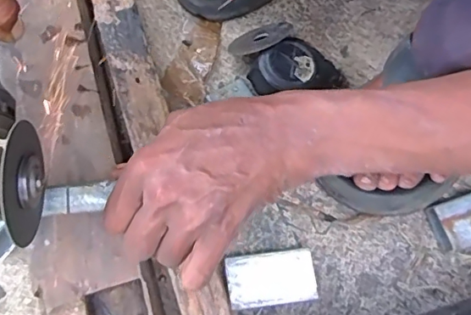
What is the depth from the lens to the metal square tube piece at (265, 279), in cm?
38.8
